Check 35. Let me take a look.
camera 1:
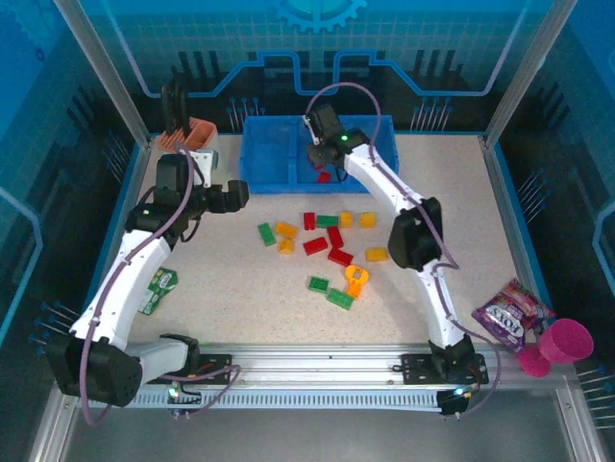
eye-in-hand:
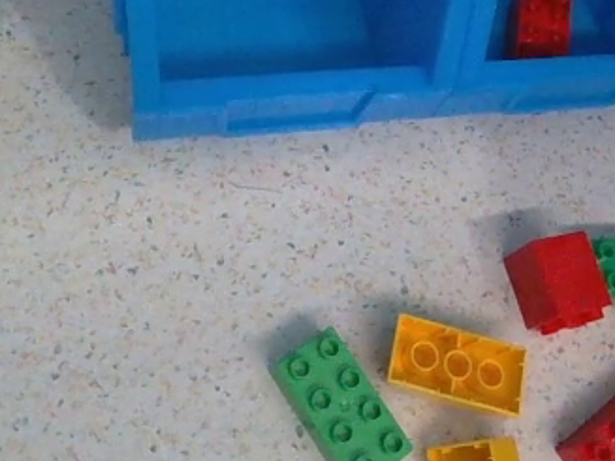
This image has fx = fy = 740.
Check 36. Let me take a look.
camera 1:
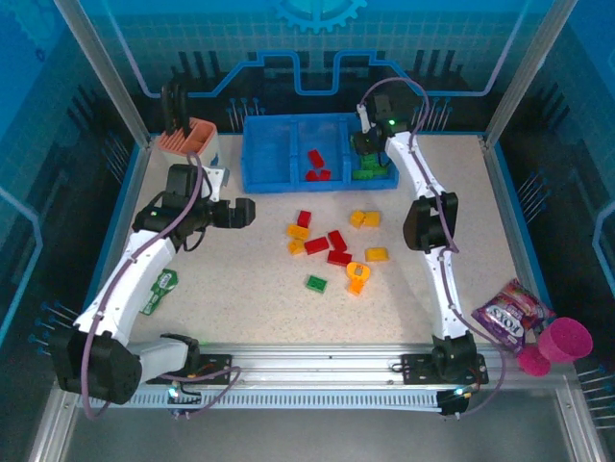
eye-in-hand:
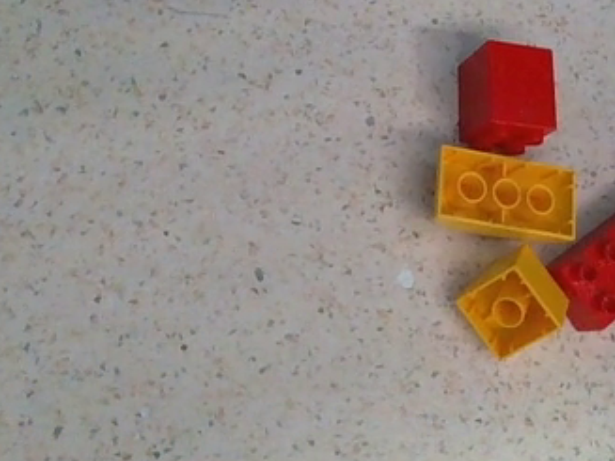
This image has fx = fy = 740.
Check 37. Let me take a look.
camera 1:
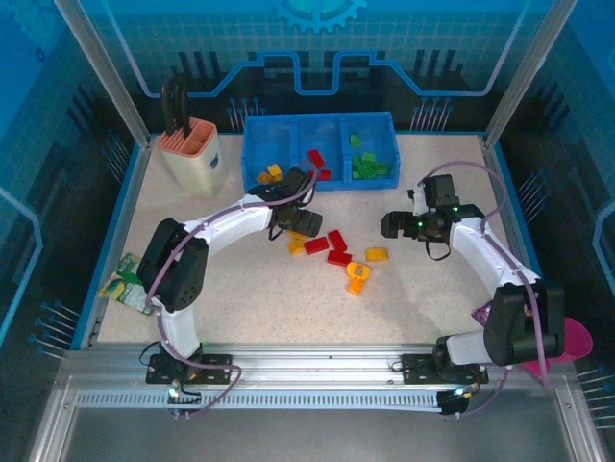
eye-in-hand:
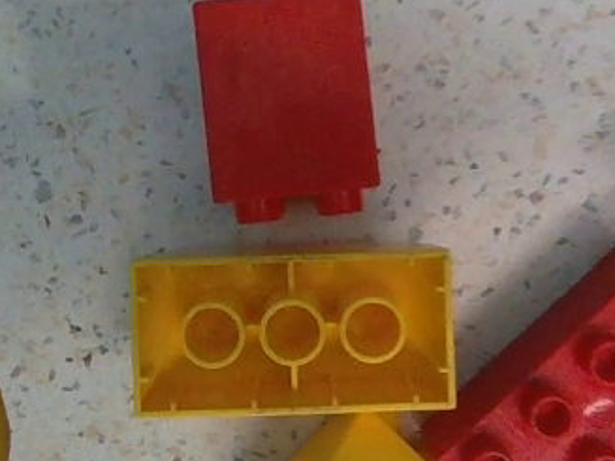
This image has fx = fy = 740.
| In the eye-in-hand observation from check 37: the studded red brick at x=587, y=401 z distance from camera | 148 millimetres |
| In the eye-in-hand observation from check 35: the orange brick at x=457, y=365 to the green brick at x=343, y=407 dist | 60 millimetres |
